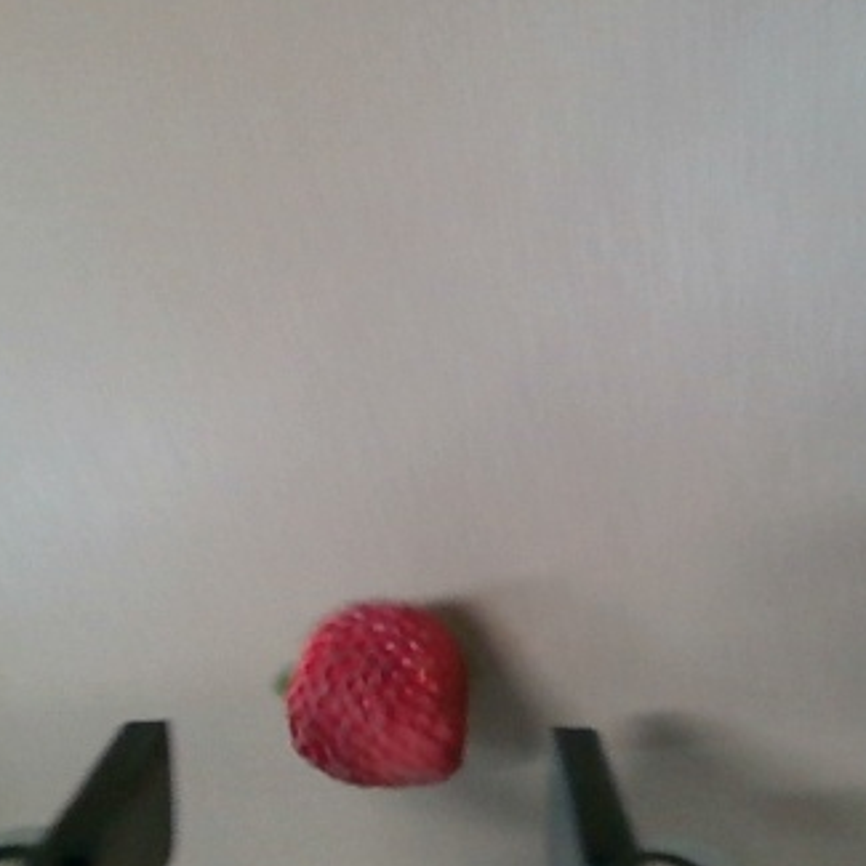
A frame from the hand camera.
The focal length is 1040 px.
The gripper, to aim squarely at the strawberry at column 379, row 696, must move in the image up.
